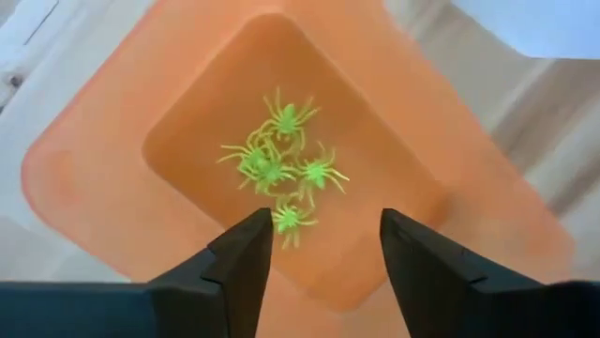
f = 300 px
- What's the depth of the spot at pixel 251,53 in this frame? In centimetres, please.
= 15.6
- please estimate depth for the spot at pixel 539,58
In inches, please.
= 7.0
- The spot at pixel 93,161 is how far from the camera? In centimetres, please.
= 15.8
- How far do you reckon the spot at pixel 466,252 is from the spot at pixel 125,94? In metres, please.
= 0.162
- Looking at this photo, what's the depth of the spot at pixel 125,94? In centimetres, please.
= 15.2
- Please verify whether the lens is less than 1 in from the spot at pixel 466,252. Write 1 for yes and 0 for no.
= 0
